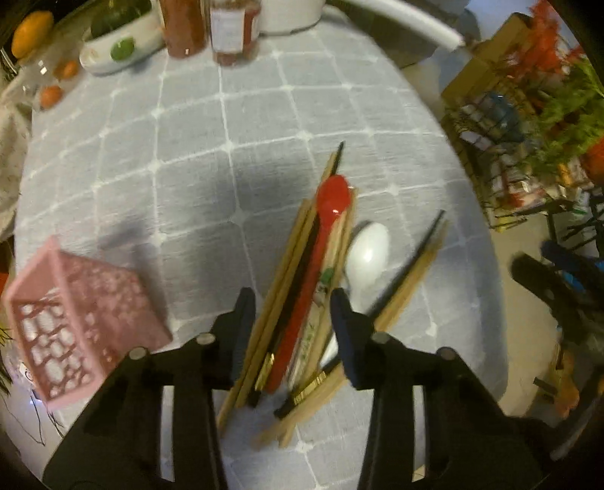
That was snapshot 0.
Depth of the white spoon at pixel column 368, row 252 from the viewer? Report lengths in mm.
173 mm
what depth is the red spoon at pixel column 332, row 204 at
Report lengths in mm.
181 mm
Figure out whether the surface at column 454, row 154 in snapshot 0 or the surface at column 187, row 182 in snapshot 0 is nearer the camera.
the surface at column 187, row 182 in snapshot 0
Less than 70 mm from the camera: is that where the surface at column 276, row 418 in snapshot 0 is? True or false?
false
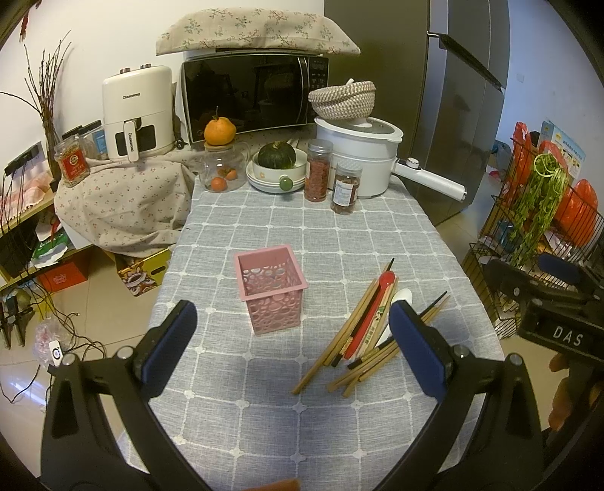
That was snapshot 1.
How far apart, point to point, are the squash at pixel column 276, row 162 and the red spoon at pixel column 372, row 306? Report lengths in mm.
399 mm
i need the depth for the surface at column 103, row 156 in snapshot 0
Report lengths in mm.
174 mm
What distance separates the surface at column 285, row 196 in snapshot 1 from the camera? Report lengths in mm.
581 mm
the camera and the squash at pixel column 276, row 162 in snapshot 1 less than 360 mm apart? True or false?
false
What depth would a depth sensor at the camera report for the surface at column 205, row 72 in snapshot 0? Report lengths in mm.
212 mm
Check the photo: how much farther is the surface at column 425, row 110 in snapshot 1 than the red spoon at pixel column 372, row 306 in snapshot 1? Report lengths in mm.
193 mm
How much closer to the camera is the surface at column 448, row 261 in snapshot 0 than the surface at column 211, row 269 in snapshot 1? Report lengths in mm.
202 mm
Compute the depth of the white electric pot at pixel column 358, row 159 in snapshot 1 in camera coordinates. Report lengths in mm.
497 mm
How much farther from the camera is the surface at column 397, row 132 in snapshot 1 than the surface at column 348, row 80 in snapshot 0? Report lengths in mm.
268 mm
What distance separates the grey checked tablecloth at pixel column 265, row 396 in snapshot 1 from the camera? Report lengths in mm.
240 mm
